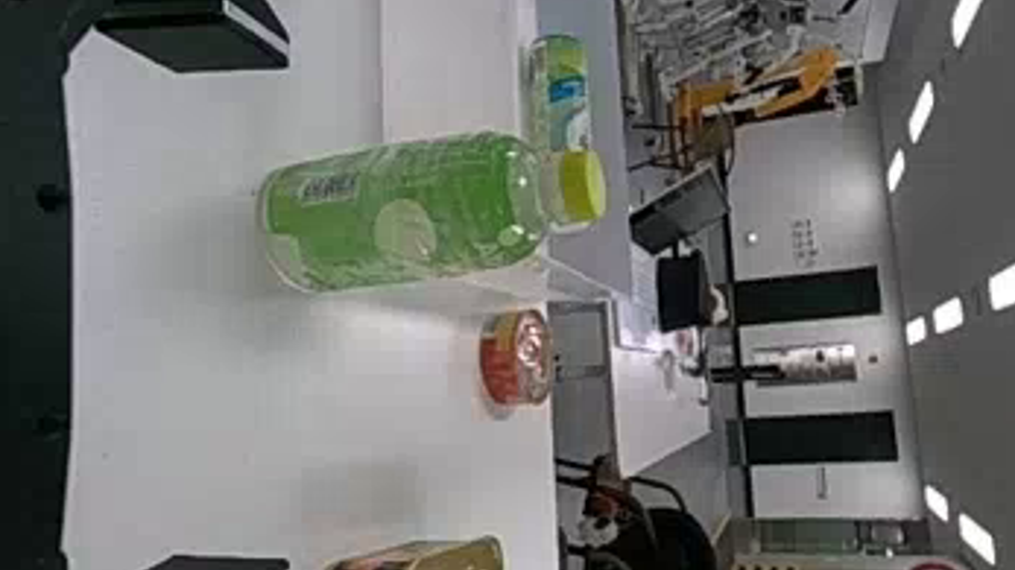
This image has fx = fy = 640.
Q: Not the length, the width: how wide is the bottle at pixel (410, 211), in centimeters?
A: Around 5.9 centimeters, I'd say.
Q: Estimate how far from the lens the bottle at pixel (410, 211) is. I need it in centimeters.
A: Roughly 26.3 centimeters.
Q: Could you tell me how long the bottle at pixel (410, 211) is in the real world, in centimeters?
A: Estimated 15.2 centimeters.
